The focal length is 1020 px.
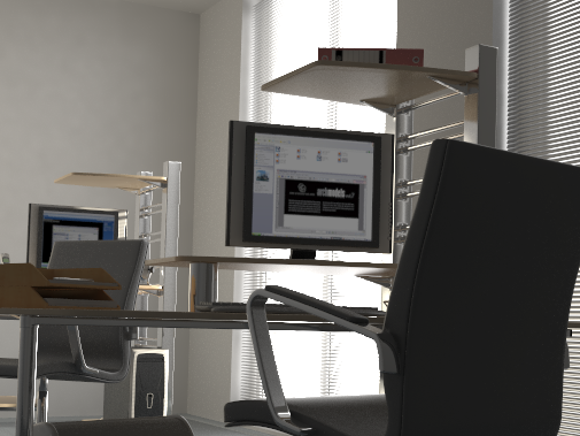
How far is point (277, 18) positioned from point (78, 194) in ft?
6.17

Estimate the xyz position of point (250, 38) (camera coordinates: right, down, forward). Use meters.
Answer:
(-0.26, -1.22, 7.04)

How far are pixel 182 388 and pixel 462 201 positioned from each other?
5881 mm

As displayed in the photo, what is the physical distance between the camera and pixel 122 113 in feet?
24.4

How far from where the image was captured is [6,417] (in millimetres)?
6916

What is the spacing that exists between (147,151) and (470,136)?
4.70m

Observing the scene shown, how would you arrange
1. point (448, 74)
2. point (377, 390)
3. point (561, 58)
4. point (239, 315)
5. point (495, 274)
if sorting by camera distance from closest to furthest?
1. point (495, 274)
2. point (239, 315)
3. point (448, 74)
4. point (561, 58)
5. point (377, 390)

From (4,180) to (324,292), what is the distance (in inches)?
99.9

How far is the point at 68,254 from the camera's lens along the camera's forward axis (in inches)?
178

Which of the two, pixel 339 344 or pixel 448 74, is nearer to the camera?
pixel 448 74

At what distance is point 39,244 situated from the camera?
18.1ft

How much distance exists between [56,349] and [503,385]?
2.79 m

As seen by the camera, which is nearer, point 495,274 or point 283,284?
point 495,274

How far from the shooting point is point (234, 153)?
10.0ft

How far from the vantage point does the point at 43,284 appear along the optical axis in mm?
2587

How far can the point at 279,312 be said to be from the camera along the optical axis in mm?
2475

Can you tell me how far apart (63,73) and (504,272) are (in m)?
5.79

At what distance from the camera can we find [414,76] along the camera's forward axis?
10.1 ft

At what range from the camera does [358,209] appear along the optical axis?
3126mm

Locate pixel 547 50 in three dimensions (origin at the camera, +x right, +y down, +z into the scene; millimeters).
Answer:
(1072, -699, 4212)

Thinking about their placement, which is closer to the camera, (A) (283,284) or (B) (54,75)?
(A) (283,284)

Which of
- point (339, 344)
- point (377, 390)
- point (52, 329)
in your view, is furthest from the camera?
point (339, 344)

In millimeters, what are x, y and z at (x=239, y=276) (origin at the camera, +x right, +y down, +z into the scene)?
(-336, 395, 6863)
